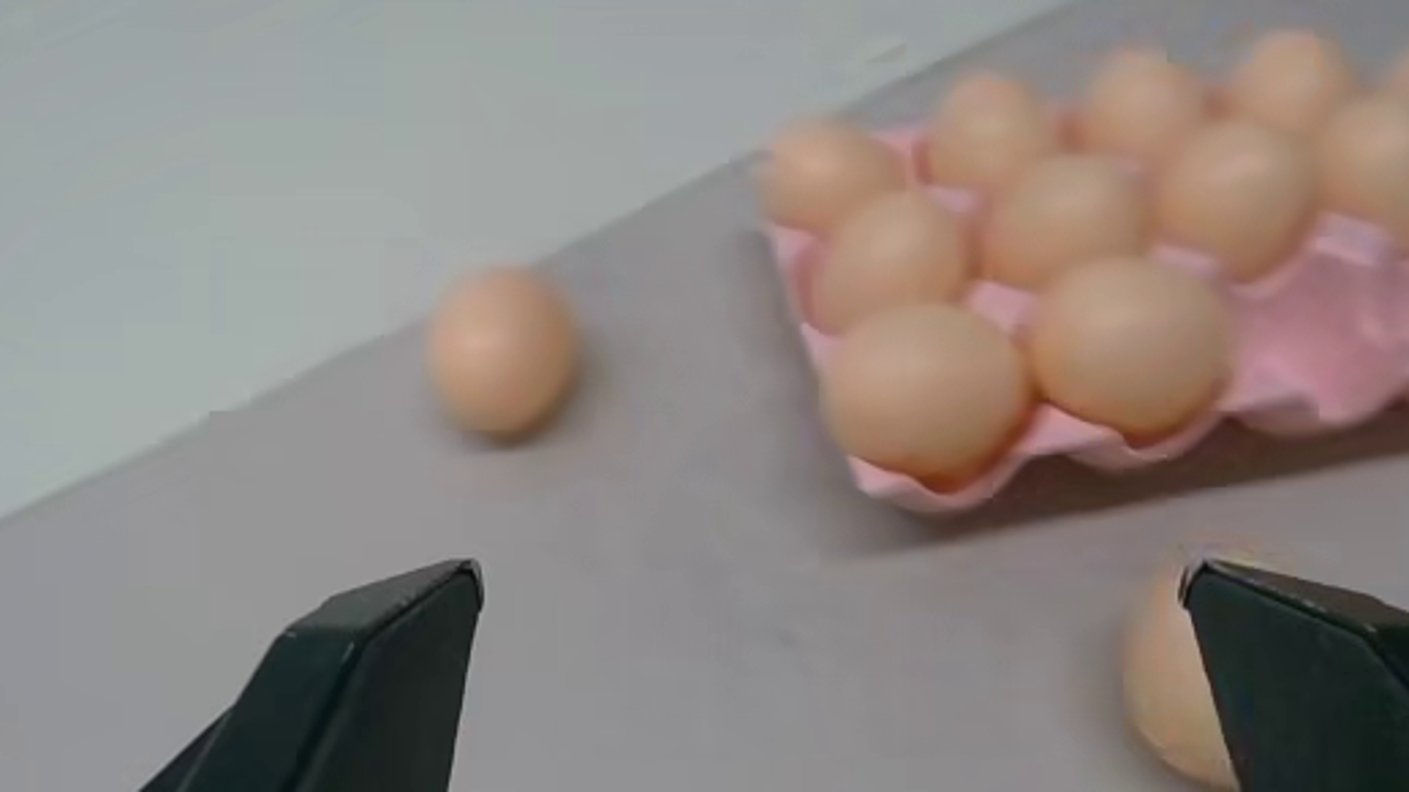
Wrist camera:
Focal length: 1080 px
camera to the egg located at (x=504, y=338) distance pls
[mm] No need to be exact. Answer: approx. 272 mm
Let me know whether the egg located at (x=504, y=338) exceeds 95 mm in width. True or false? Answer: false
